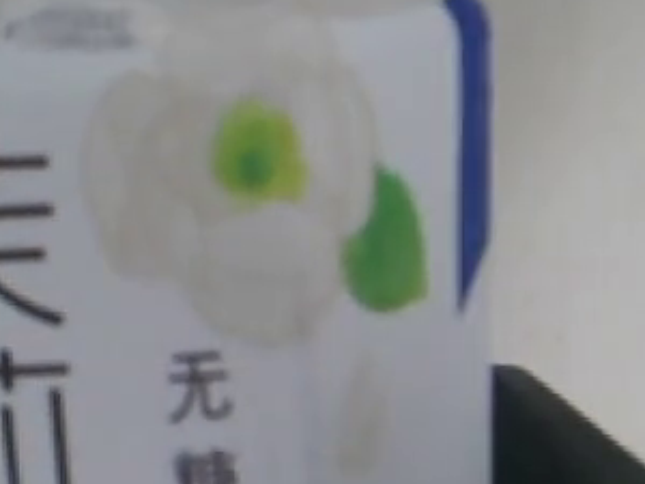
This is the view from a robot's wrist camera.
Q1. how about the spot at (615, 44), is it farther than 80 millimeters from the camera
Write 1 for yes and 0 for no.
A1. 1

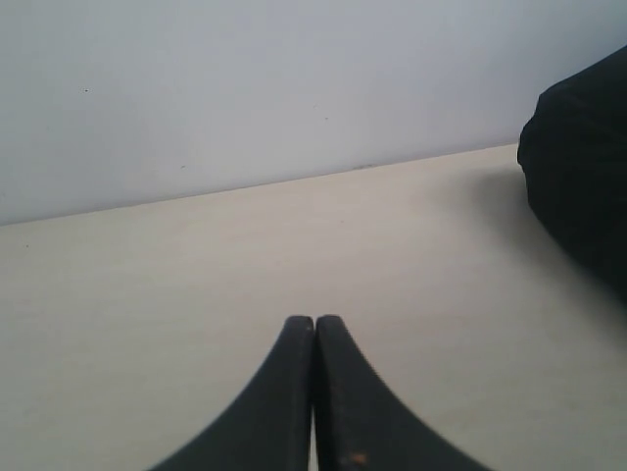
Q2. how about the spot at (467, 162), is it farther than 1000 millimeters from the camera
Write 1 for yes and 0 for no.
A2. 0

